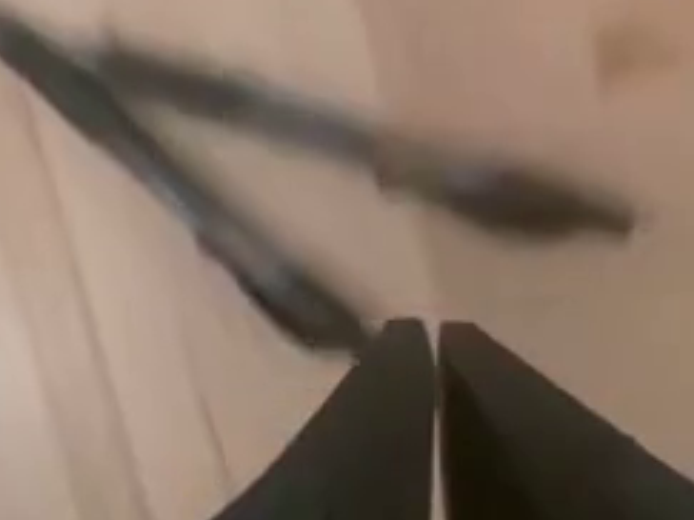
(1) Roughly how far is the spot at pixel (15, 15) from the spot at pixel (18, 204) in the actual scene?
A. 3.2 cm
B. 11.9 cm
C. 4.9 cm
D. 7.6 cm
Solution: C
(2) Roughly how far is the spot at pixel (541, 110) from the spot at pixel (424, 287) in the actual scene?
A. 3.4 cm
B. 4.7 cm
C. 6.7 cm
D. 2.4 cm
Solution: B
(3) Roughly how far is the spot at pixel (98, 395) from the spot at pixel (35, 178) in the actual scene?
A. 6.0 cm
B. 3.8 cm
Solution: A
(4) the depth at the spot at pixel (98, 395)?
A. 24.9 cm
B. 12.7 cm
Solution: A
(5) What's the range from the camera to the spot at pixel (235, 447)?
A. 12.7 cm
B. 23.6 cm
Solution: B
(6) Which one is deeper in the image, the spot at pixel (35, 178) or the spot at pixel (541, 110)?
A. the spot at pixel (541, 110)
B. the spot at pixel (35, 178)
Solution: B
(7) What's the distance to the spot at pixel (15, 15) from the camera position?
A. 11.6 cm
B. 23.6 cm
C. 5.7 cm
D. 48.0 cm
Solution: B
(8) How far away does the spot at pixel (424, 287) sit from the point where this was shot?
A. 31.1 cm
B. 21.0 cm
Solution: B
